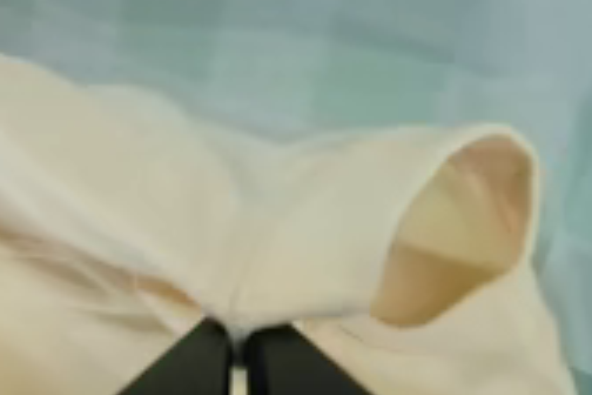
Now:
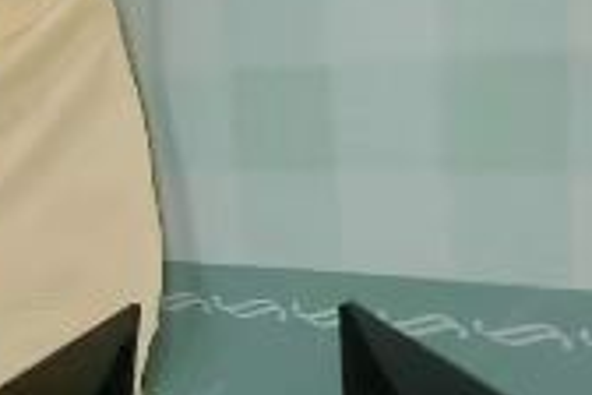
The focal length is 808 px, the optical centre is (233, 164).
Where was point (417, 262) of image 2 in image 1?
out of view
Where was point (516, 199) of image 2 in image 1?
out of view
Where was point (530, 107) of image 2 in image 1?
out of view
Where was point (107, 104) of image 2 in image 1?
out of view
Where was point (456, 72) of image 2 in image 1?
out of view
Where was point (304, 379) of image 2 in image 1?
out of view
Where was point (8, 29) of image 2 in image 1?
out of view
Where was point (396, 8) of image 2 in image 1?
out of view
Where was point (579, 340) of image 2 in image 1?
out of view
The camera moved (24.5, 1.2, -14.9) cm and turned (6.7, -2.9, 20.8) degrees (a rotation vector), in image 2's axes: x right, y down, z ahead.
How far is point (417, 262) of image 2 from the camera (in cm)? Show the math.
Match in image 1: out of view, so can't triangulate
Depth ≈ 29.9 cm
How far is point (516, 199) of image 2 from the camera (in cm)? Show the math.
Match in image 1: out of view, so can't triangulate
Depth ≈ 27.9 cm
